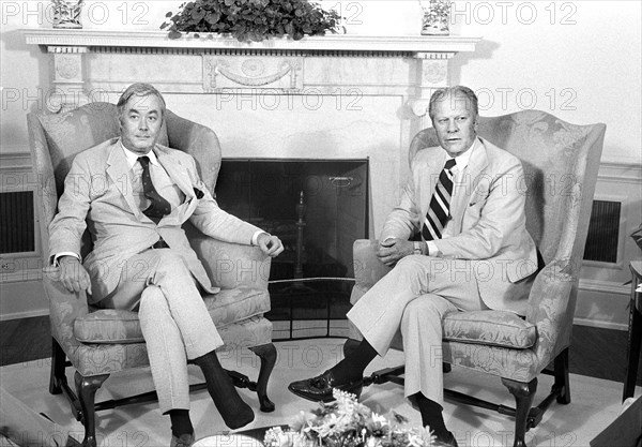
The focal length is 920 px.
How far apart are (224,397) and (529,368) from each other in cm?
107

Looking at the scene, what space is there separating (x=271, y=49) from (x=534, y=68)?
1439mm

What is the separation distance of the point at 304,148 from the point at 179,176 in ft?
4.71

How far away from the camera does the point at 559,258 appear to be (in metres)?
3.38

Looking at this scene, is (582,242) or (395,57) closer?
(582,242)

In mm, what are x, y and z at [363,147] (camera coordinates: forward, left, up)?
(5047, -232, 417)

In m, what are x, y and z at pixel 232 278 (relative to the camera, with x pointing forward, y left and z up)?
(3.64, 0.35, -0.22)

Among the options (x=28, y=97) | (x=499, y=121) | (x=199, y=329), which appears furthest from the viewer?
(x=28, y=97)

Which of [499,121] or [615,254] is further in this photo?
[615,254]

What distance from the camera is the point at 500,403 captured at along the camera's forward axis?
3.79 metres

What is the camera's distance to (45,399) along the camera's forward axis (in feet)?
12.3

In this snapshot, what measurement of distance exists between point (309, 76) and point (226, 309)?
183cm

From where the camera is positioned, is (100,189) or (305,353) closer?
(100,189)

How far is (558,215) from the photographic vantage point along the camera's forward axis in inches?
145

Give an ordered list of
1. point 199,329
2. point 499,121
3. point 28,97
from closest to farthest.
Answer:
point 199,329, point 499,121, point 28,97

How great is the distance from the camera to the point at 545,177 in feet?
12.3

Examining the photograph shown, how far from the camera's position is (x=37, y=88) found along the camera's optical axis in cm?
474

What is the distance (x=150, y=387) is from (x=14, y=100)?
1.79 meters

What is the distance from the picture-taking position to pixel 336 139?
5.02 m

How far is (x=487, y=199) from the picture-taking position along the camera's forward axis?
3.58 metres

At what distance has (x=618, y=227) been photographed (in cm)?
489

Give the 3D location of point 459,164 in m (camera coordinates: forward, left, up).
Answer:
(3.66, -0.55, 0.23)

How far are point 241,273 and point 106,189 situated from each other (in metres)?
0.61
